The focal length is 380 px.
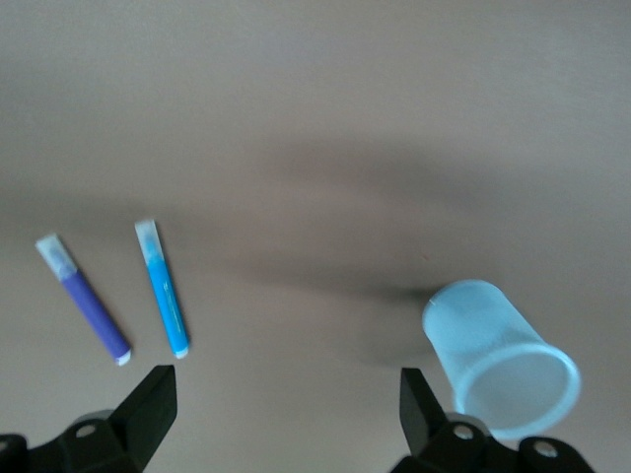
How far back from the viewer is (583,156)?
12.07 inches

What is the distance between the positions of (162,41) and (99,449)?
0.26 m

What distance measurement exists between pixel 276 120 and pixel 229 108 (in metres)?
0.04

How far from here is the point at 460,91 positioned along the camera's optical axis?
0.28 metres

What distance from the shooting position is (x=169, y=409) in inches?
5.69

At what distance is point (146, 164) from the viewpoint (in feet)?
0.97

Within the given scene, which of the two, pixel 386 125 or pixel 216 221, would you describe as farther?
pixel 216 221

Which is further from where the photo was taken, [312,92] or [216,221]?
[216,221]

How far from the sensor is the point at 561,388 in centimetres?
28.9

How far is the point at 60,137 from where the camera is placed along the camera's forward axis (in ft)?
0.94

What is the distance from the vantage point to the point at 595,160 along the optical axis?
308mm

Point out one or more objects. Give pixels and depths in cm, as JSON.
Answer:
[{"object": "blue marker", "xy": [162, 288], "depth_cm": 33.0}]

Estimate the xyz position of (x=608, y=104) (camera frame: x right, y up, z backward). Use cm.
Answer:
(22.4, 10.3, -29.2)

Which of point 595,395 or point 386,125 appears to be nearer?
point 386,125

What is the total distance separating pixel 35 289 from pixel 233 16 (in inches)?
11.24

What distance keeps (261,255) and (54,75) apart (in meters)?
0.20

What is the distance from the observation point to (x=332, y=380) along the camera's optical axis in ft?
1.28

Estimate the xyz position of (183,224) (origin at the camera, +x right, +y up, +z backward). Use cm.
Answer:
(-11.1, 1.2, -31.6)
